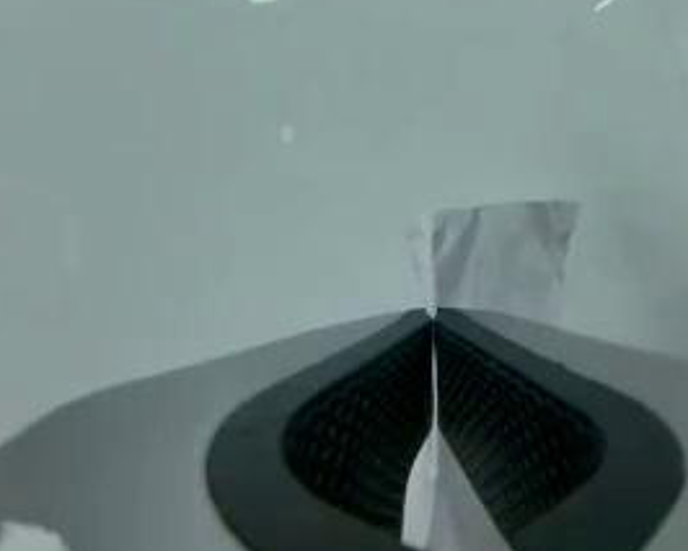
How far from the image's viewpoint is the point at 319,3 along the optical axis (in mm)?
246

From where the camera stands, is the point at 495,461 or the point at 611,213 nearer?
the point at 495,461

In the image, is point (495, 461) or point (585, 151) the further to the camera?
point (585, 151)

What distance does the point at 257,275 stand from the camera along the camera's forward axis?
0.846 feet

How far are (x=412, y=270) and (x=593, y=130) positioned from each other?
0.195 metres

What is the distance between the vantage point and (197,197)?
0.827 ft

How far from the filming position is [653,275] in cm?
27.9

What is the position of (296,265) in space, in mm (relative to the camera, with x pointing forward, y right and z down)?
(258, -30, -6)

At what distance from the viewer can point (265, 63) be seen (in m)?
0.247

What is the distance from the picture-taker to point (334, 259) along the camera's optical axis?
259 millimetres

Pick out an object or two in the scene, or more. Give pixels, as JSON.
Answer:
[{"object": "paper", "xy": [500, 247]}]

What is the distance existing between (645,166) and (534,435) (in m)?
0.322

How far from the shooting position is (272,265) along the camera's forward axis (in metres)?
0.258

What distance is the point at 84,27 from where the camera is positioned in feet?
0.781

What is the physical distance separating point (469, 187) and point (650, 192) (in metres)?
0.180

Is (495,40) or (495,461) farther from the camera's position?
(495,40)

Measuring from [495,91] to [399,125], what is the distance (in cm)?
8.5

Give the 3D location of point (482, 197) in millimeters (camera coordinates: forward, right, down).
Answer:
(262, 97, -51)
